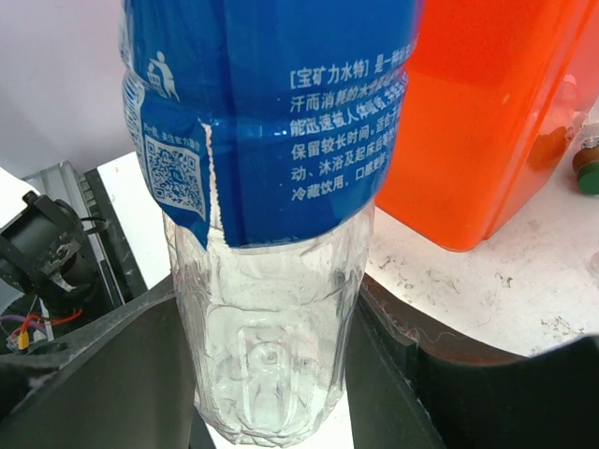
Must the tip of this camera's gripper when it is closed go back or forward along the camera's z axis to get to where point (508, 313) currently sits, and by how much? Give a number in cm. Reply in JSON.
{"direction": "forward", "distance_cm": 28.5}

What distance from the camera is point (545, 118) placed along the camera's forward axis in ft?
1.205

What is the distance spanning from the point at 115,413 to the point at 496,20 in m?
0.335

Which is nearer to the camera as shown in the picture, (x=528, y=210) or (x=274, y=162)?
(x=274, y=162)

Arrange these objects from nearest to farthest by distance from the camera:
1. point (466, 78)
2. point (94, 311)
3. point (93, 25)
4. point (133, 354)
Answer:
point (133, 354) < point (466, 78) < point (94, 311) < point (93, 25)

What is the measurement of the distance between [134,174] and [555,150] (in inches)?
22.87

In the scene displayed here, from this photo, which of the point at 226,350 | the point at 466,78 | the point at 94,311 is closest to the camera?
the point at 226,350

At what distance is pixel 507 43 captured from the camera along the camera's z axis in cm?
29.8

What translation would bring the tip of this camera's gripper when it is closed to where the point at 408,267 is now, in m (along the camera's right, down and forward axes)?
(0.137, 0.032, 0.334)

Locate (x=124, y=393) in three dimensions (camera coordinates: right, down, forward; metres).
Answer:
(-0.030, 0.029, 0.067)

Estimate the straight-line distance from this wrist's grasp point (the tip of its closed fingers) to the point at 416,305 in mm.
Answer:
337

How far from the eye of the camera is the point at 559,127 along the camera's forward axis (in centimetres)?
42.4

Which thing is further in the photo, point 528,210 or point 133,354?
point 528,210

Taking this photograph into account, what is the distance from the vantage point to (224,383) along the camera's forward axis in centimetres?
10.1

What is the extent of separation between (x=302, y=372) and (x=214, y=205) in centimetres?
5.5

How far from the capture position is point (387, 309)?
10.0cm

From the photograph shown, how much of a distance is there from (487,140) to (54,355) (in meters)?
0.375

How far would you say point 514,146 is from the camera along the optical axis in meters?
0.367

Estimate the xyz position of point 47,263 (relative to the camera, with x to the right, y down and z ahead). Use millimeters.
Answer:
(-248, 38, 385)

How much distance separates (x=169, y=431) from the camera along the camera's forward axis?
0.316ft

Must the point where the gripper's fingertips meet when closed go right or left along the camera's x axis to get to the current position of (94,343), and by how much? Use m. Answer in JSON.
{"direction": "left", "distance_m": 0.028}

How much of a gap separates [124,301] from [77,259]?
3.06 inches

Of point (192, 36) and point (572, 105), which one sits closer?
point (192, 36)

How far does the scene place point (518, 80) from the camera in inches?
12.34

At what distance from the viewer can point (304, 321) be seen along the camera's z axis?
91 mm

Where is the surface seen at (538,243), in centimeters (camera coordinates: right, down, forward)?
(28.2, 2.3, 49.1)
